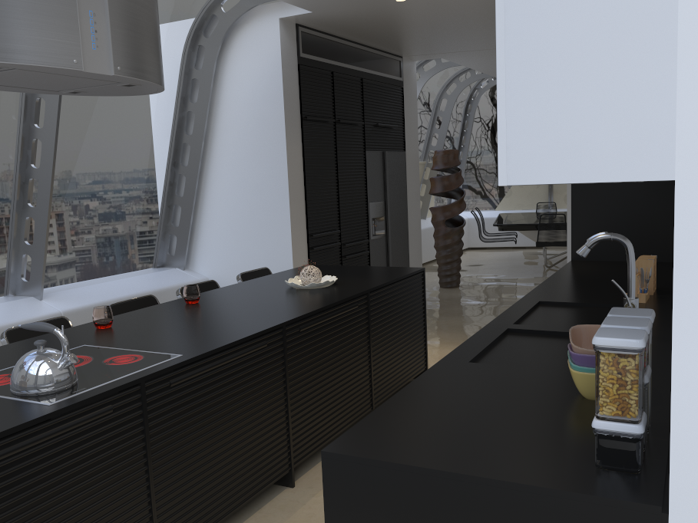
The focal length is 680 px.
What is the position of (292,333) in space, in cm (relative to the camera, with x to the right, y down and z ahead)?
(-28, 36, 342)

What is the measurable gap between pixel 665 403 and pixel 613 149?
3.23 feet

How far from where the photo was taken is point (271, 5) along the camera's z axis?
19.1 feet

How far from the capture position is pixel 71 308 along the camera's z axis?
522 cm

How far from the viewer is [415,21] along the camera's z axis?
241 inches

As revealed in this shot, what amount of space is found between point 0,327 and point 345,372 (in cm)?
250

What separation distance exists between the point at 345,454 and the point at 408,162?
266 inches

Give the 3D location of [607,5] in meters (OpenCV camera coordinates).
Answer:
(0.50, -0.49, 1.30)

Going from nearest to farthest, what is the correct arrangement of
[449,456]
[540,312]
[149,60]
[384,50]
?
1. [449,456]
2. [149,60]
3. [540,312]
4. [384,50]

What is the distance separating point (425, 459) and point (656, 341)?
4.69ft

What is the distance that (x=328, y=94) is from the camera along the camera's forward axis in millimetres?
6534

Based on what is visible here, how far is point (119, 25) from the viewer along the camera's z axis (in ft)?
8.00

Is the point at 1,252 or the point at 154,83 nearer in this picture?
the point at 154,83

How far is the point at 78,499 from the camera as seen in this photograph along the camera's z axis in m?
2.27

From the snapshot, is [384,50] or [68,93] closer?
[68,93]

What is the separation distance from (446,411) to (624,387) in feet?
1.98

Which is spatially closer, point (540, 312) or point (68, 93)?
point (68, 93)

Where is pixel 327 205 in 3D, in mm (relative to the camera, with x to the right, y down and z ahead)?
(-206, -543, 6568)

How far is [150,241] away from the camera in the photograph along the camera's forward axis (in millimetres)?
6531

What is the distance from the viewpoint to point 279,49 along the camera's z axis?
5851 millimetres

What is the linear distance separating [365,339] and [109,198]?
2.97 m

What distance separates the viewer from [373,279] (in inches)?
179

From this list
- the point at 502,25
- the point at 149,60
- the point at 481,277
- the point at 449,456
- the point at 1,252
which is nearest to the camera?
the point at 502,25
